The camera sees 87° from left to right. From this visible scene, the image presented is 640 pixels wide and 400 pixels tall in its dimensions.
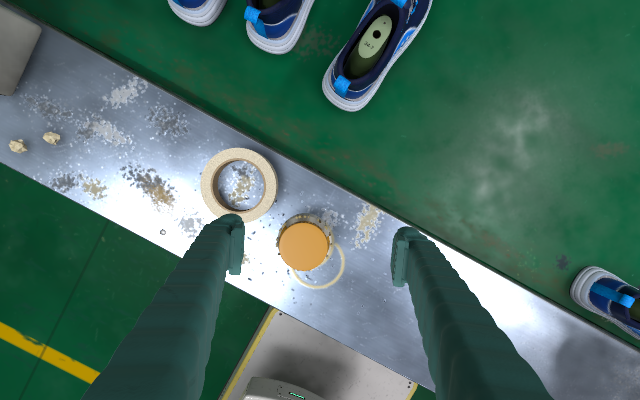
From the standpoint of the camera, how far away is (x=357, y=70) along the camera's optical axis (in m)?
0.460

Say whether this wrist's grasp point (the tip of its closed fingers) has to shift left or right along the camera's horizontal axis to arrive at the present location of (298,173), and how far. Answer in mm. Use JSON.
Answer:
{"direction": "left", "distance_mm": 32}

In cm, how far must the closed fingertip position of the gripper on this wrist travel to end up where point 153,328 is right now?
20.0

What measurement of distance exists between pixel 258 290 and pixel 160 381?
18.53 inches

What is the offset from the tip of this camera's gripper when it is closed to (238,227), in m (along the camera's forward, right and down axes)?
(-0.035, -0.063, -0.021)

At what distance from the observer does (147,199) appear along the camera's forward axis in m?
0.524

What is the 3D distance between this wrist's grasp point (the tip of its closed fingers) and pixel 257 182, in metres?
0.250

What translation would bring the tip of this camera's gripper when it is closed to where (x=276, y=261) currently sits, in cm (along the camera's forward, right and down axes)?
(23.2, -6.7, 5.5)

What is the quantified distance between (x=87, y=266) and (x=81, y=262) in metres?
0.027

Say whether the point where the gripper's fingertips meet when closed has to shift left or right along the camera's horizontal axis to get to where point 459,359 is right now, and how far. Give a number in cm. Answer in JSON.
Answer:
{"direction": "right", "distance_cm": 4.5}

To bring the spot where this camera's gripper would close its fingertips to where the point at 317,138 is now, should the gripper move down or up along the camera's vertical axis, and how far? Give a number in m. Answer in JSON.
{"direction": "up", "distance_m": 0.143}

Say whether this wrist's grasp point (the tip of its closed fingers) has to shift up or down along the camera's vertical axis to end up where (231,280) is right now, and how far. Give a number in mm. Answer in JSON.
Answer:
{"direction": "down", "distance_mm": 86}

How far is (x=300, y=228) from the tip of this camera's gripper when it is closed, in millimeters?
165

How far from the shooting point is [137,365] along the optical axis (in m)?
0.088

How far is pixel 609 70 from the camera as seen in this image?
540 mm

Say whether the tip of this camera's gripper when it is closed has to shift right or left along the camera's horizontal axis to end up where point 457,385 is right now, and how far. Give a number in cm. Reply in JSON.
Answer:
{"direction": "right", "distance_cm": 4.2}

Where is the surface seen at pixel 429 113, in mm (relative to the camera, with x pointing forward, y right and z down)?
(548, 178, -141)

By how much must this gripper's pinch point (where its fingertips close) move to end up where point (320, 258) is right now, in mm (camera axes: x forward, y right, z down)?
(166, 2, 39)

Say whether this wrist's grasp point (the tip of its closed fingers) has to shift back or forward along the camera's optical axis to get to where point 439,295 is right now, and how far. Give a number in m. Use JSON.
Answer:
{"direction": "back", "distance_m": 0.144}

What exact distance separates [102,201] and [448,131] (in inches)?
22.07
